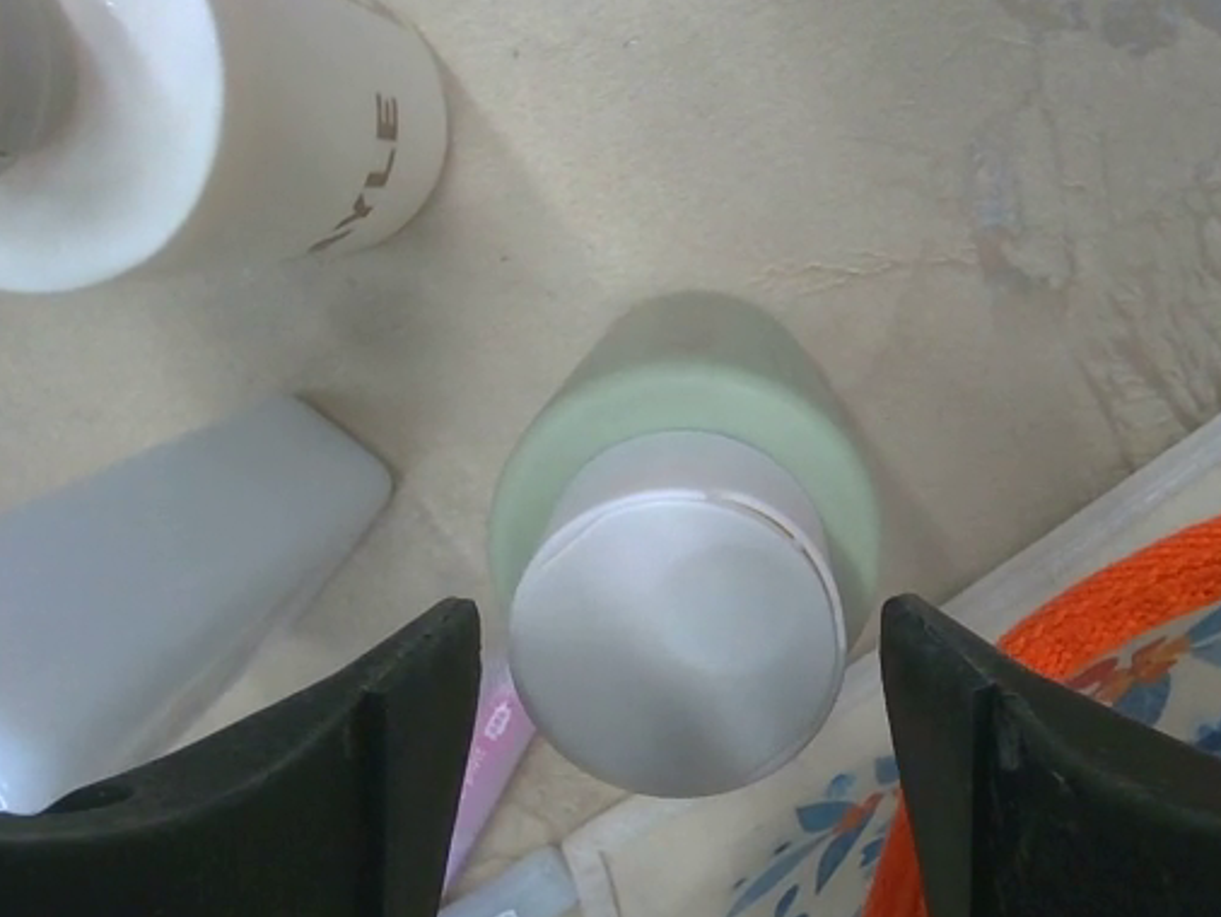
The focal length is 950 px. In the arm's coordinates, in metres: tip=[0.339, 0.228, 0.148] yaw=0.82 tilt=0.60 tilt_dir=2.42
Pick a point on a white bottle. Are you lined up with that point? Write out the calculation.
White bottle: pixel (141, 95)
Spot straight below the gripper: (677, 612)
Gap right in the image: about -0.074 m
Gap up in the image: about 0.077 m
Image right, in the arm's axes = (cos(yaw), sin(yaw)) = (cos(0.82), sin(0.82)) = (0.682, 0.731)
Image up, in the arm's axes = (-sin(yaw), cos(yaw)) = (-0.731, 0.682)
Move = gap right * image right + gap up * image up = -0.074 * (0.682, 0.731) + 0.077 * (-0.731, 0.682) = (-0.107, -0.002) m
New position = tip + move = (0.339, 0.228) + (-0.107, -0.002) = (0.232, 0.226) m
Length of the move = sqrt((-0.107)^2 + (-0.002)^2) = 0.107 m
Lined up (within 0.02 m)? 0.107 >= 0.02, so no
